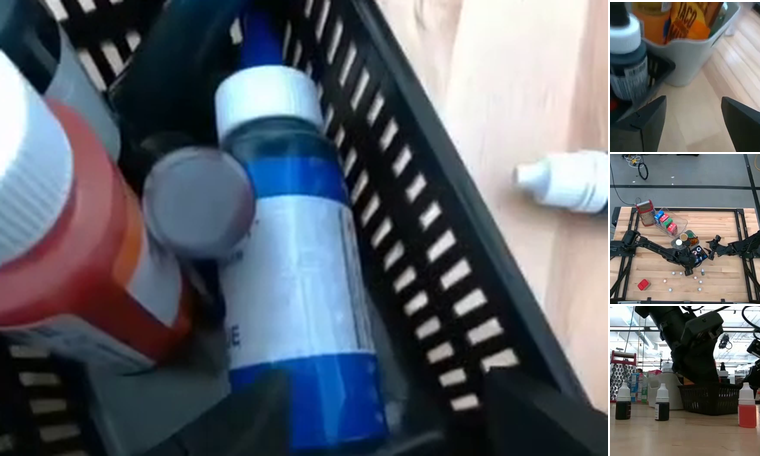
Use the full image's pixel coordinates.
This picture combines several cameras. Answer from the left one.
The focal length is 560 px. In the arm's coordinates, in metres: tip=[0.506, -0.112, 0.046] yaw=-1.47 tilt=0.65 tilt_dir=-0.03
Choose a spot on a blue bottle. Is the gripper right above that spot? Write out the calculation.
Blue bottle: at (295, 276)
Where the gripper would land: (385, 401)
Error right in the image ≈ -0.020 m
Error up in the image ≈ 0.025 m
Image right, in the arm's axes = (cos(yaw), sin(yaw)) = (cos(-1.47), sin(-1.47)) = (0.101, -0.995)
Image up, in the arm's axes = (-sin(yaw), cos(yaw)) = (0.995, 0.101)
Move = error right · image right + error up · image up = -0.020 · (0.101, -0.995) + 0.025 · (0.995, 0.101) = (0.023, 0.022) m
Goal = tip + move = (0.506, -0.112) + (0.023, 0.022) = (0.529, -0.090) m
Length of the move = √(0.023² + 0.022²) = 0.032 m
Lined up (within 0.02 m)? 0.032 ≥ 0.02, so no
